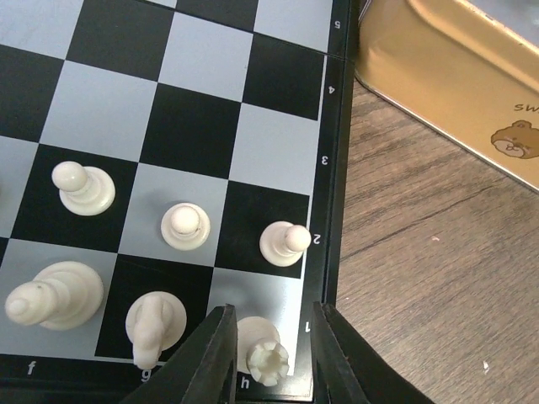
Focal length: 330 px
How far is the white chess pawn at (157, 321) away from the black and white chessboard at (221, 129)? About 7.1 centimetres apart.
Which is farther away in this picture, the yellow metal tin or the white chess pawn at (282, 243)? It would be the yellow metal tin.
